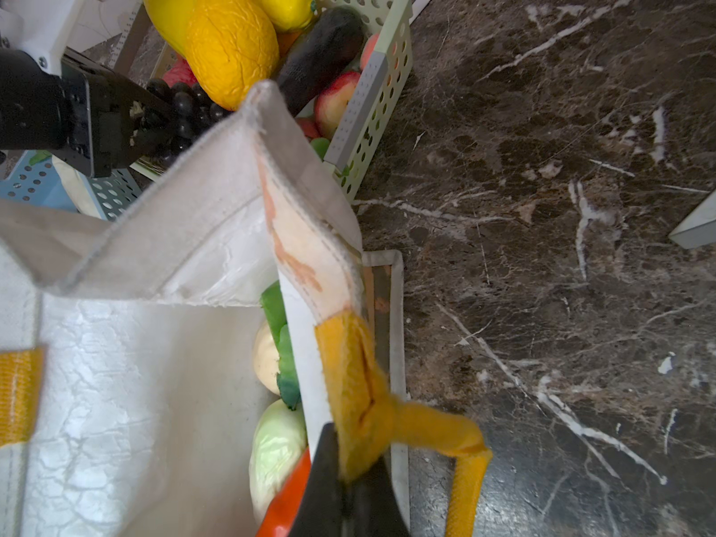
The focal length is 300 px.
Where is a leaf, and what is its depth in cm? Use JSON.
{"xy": [288, 381], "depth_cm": 20.8}
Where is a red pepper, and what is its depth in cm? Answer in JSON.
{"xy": [283, 508], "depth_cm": 19.2}
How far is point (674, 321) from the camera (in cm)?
20.0
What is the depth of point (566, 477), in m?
0.21
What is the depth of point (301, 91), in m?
0.25
